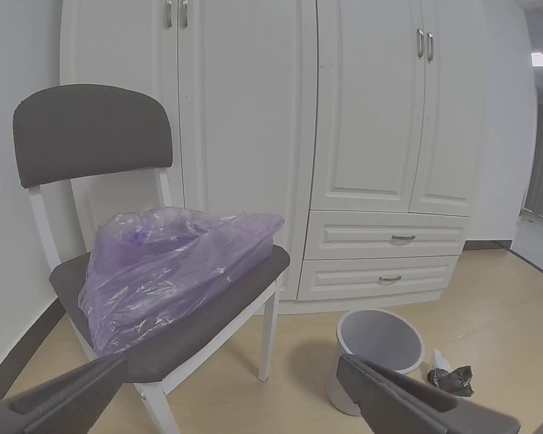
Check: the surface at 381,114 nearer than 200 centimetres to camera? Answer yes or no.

yes

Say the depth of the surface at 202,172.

67.3 centimetres

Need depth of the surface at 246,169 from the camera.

69.3 centimetres

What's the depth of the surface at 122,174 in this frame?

62.2 centimetres

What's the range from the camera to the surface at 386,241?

85.2 centimetres

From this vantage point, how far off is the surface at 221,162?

67.4 centimetres

